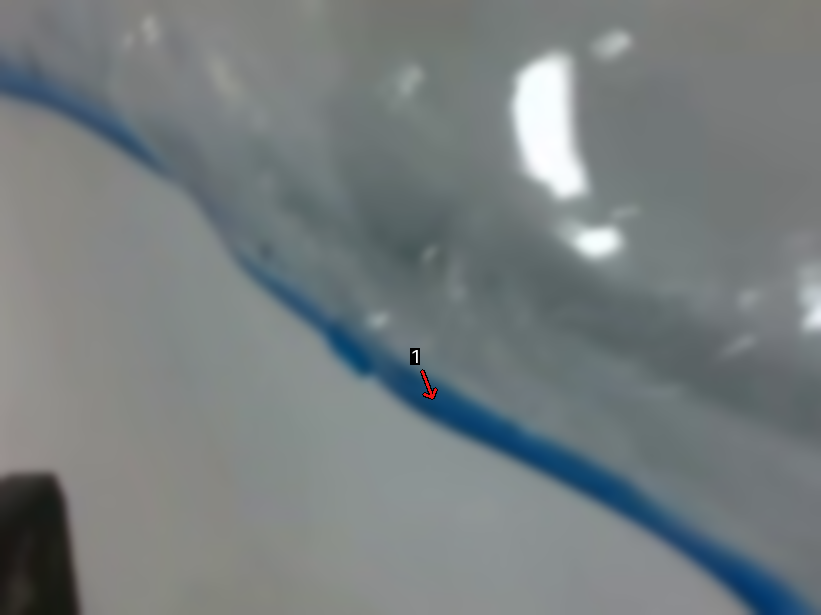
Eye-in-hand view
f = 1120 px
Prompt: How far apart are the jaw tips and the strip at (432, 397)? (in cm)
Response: around 10.9 cm

